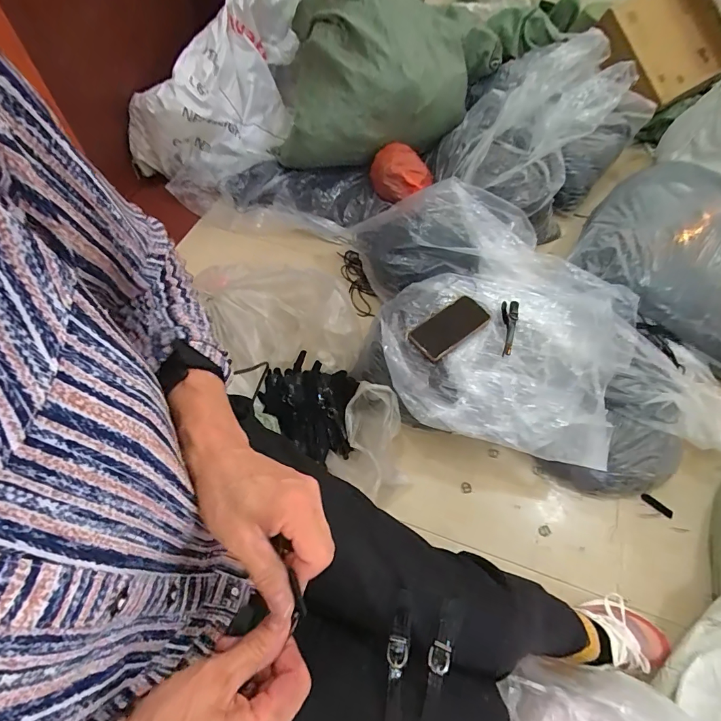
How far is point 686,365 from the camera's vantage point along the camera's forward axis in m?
0.901

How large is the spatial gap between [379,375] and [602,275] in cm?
60.6

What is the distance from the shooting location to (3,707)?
5.81 inches

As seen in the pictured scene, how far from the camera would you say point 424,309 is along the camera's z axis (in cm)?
78.3

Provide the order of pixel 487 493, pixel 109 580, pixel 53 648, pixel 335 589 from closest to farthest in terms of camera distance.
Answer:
pixel 53 648
pixel 109 580
pixel 335 589
pixel 487 493

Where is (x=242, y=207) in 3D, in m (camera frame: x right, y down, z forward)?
(-0.340, -0.440, 1.127)

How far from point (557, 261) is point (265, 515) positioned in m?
0.870

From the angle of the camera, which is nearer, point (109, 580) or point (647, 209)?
point (109, 580)

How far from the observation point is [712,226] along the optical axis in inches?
42.33

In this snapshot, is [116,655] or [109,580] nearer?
[109,580]

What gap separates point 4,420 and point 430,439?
0.761 meters

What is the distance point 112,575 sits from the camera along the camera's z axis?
0.624ft

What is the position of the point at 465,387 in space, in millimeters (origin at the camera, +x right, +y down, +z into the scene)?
(188, 49, 701)

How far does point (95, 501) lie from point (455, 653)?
1.023 feet

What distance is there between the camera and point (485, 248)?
2.942ft

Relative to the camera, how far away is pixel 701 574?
2.436 ft

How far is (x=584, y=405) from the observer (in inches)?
26.97

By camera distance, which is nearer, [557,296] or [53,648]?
[53,648]

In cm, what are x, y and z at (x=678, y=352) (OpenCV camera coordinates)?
(73.2, -1.7, 90.3)

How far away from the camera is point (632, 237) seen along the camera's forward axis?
1.015 m

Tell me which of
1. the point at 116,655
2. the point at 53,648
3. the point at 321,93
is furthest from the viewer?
the point at 321,93

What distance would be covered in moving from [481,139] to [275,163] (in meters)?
0.609

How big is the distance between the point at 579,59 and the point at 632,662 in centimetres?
138.1
